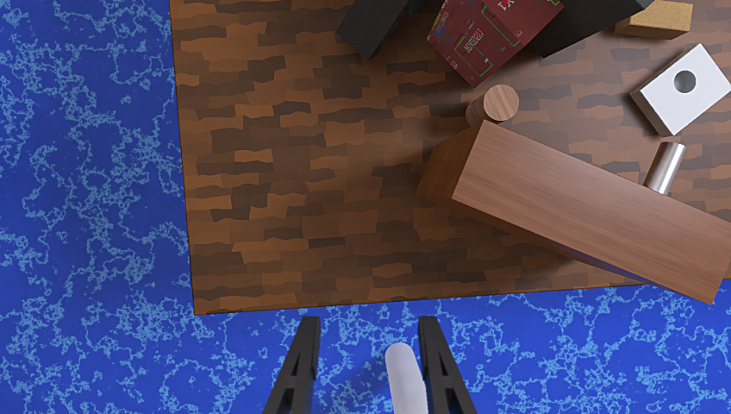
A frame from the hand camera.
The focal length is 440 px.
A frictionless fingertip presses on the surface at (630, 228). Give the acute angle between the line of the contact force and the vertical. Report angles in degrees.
0
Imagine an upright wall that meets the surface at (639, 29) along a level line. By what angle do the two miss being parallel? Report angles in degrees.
1
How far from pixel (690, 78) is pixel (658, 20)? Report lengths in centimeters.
7.1
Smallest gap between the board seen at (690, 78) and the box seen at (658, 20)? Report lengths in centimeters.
1.8
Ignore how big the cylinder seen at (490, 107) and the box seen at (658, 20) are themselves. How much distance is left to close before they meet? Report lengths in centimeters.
14.5
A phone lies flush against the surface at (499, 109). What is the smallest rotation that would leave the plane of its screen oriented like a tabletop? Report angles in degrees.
0
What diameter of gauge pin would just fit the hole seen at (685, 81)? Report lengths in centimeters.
2.3
